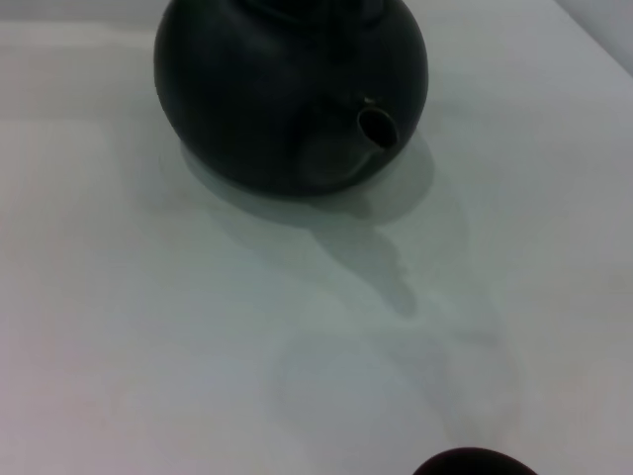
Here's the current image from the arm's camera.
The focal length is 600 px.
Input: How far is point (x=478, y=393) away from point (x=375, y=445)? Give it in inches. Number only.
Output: 2.0
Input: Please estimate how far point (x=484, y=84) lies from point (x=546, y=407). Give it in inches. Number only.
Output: 9.4
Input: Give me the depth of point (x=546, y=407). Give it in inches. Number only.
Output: 9.4
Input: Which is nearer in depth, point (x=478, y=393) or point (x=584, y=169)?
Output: point (x=478, y=393)
